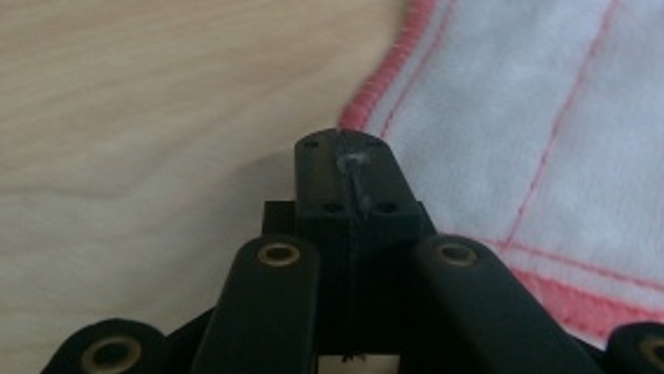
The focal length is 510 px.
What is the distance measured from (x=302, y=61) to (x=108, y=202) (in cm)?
5.7

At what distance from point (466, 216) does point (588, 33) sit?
0.219ft

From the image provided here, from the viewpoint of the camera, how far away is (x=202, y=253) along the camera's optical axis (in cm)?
10.6

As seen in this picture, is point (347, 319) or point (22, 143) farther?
point (22, 143)

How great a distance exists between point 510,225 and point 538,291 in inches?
0.59

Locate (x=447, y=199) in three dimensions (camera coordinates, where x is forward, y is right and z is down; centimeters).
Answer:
(11.8, 2.6, 0.3)

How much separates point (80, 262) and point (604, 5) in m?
0.151

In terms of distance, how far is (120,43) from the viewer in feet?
0.399

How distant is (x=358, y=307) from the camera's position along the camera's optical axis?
0.269 feet

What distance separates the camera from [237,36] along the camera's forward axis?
127 mm

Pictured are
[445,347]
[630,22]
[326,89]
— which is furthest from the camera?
[630,22]

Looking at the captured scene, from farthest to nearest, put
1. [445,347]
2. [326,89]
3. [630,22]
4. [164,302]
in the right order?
[630,22] > [326,89] > [164,302] > [445,347]

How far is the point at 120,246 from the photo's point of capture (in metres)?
0.104

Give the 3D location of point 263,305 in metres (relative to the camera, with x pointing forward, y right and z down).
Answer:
(0.064, -0.009, 0.015)

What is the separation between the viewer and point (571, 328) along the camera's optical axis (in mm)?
94

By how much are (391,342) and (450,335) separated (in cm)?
2.1

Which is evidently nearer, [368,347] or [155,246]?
[368,347]

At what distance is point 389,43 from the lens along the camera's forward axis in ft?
0.433

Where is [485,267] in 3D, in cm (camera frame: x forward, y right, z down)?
(7.3, 2.1, 1.1)

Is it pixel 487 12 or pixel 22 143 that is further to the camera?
pixel 487 12

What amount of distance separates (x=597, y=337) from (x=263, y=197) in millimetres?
68

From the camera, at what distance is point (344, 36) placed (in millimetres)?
131

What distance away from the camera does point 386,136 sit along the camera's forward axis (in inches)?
4.79
